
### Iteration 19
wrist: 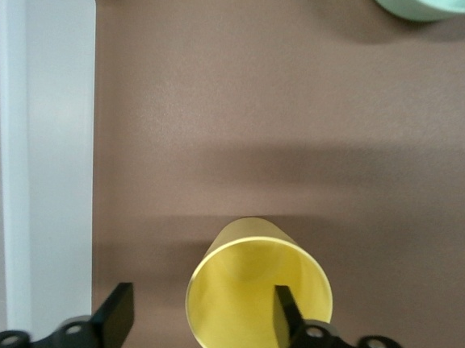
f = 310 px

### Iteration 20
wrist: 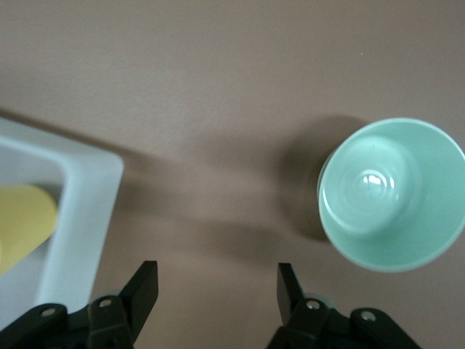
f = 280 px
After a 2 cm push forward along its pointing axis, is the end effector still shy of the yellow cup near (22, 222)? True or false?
true
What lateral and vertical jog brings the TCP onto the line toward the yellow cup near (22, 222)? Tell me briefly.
You'd go 15.2 cm to the left and 2.4 cm up.
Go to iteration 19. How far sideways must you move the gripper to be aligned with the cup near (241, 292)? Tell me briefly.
Approximately 2.4 cm to the right.
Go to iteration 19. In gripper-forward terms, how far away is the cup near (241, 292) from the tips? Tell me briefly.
Approximately 6.6 cm.
